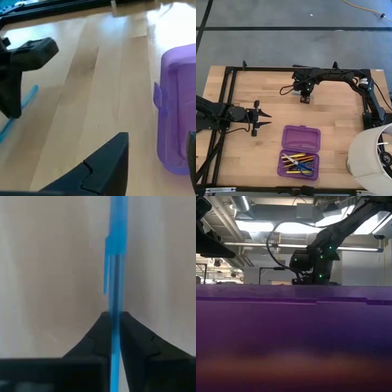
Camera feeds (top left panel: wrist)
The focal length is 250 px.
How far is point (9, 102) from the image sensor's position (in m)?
0.339

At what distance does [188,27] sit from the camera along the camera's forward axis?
1.488ft

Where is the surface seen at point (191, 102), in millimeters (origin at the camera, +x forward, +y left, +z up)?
(301, -119, -6)

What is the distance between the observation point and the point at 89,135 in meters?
0.311

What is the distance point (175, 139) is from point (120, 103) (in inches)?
3.97

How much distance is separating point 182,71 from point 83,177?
322 mm

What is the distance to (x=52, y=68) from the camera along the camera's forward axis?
46.0cm

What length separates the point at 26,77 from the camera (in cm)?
45.9

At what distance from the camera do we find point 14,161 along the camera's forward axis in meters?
0.313

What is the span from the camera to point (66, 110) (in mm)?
361

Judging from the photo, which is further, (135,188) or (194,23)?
(194,23)

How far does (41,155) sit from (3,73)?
109 mm

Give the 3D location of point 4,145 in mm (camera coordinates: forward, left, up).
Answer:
(339, 121, -63)

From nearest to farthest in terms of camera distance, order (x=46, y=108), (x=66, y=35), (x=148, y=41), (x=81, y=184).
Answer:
(x=81, y=184)
(x=46, y=108)
(x=148, y=41)
(x=66, y=35)

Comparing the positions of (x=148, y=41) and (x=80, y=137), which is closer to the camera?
(x=80, y=137)

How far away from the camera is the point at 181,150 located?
25.2cm

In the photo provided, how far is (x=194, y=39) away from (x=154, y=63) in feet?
0.304

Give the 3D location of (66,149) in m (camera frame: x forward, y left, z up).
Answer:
(0.304, 0.037, -0.063)

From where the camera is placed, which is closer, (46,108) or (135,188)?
(135,188)

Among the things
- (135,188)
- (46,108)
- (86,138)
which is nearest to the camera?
(135,188)

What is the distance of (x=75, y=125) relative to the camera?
332mm

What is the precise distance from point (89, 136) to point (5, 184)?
0.108 meters

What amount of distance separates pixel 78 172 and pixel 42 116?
30.4cm
